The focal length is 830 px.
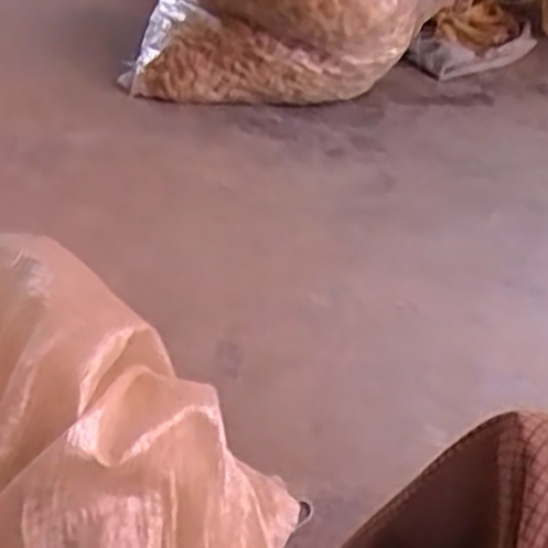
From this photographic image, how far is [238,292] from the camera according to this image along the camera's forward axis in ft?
3.38

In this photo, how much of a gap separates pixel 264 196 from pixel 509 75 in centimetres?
73.7

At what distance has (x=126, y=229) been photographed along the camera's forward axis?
3.786 feet

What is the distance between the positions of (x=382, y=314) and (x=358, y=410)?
0.16 metres

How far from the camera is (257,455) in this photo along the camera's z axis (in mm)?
819

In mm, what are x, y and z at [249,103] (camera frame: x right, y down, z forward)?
(-43, -300, 1441)

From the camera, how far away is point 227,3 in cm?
138.9

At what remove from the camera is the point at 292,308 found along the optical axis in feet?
3.30

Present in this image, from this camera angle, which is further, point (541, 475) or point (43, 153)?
point (43, 153)

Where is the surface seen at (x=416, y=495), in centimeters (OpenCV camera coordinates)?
(6.7, 10.5, 39.9)

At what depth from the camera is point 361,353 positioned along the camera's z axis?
97.0 centimetres

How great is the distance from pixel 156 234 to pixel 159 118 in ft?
1.25

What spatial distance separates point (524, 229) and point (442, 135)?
31.4cm

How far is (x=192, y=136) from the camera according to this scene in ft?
4.58

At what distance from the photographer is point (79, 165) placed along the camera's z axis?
1.30 meters

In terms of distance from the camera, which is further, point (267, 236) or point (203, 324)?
point (267, 236)

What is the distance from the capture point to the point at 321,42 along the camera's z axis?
133.5 centimetres

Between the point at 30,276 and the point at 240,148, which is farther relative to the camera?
the point at 240,148

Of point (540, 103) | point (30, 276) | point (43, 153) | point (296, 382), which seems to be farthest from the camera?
point (540, 103)

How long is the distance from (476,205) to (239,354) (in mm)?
476

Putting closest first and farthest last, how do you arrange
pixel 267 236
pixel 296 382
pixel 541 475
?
1. pixel 541 475
2. pixel 296 382
3. pixel 267 236

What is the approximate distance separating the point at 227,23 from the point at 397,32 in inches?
11.38

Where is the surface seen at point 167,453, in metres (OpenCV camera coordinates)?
(-0.075, 0.126, 0.580)
